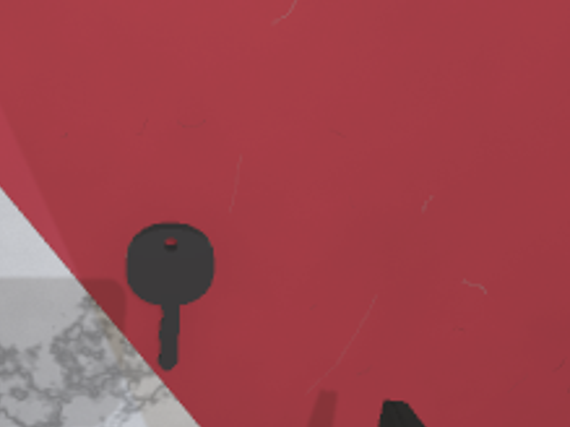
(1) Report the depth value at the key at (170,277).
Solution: About 17.5 cm.
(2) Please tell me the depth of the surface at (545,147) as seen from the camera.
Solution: About 18.2 cm.
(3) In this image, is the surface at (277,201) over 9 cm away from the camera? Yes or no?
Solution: Yes.
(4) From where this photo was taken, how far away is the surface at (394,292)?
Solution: About 19.4 cm.
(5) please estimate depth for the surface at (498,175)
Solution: About 18.4 cm.
